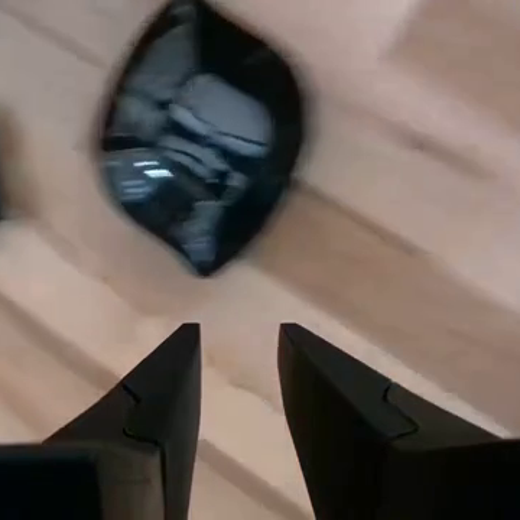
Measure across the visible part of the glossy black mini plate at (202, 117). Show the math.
True size ≈ 8.5 cm
Edge pixels: (138, 223), (263, 42)
Size in pixels = sqrt((263 - 138)^2 + (223 - 42)^2) = 220 px
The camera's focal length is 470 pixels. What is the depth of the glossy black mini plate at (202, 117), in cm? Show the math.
Distance = focal length * true size / size in pixels = 470 * 8.5 / 220 = 18.2 cm
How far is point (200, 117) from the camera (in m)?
0.18
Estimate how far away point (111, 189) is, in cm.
19.7
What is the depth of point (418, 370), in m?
0.20
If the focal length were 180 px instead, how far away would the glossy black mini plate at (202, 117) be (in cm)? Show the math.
Distance = focal length * true size / size in pixels = 180 * 8.5 / 220 = 7.0 cm
